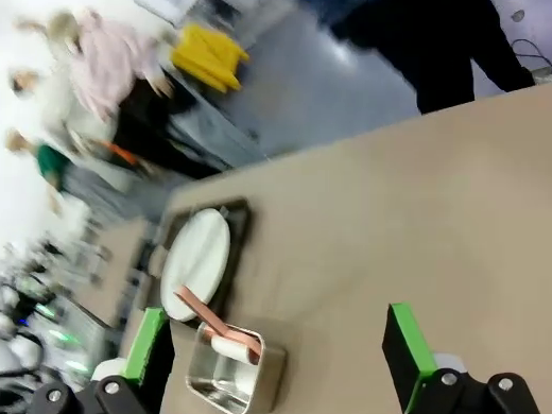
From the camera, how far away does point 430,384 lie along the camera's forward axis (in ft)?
0.291

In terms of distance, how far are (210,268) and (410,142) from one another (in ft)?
1.522

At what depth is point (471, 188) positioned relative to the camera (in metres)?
0.426

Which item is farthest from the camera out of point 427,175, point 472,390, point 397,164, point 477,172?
point 397,164

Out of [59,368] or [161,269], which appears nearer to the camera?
[161,269]

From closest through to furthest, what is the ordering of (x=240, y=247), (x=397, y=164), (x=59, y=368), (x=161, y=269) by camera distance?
(x=397, y=164), (x=240, y=247), (x=161, y=269), (x=59, y=368)

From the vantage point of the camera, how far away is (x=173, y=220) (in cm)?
103.8

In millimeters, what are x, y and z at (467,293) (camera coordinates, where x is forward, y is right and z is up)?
(379, 209, -94)

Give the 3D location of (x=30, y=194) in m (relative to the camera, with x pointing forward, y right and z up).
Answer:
(3.551, -2.633, 0.144)

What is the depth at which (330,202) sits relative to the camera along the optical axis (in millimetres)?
613

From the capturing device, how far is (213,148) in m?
2.294

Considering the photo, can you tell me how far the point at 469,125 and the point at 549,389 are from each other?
1.119 ft

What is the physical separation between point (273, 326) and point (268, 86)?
2.661m

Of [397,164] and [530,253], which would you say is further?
[397,164]

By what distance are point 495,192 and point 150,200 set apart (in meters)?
3.252

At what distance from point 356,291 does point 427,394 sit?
0.425 meters

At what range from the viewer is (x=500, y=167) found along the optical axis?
404 mm

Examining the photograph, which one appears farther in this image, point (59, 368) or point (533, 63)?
point (59, 368)

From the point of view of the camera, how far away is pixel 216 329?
554mm

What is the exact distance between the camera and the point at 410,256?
45.8cm

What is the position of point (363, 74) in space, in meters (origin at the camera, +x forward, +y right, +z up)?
(2.093, 0.500, 0.762)

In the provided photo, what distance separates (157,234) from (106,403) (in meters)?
1.982

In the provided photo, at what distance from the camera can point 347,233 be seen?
558mm
